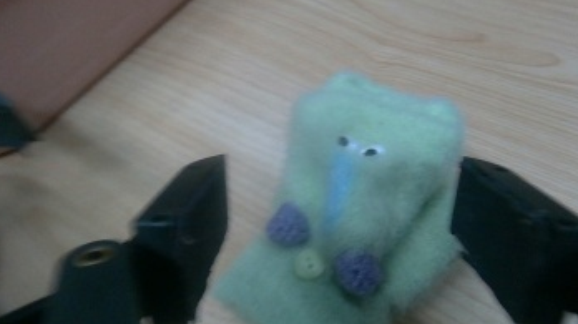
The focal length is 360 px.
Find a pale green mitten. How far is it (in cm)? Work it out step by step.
Location: (356, 246)
Edges: (279, 190), (447, 266)
Size in the image = √((447 - 279)² + (266 - 190)²) = 184 px
Physical size ≈ 7.4 cm
Distance = focal length × physical size / size in the image = 360 × 7.4 / 184 = 14.5 cm
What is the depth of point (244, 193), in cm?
18.5
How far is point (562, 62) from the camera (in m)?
0.204
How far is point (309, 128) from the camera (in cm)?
15.0
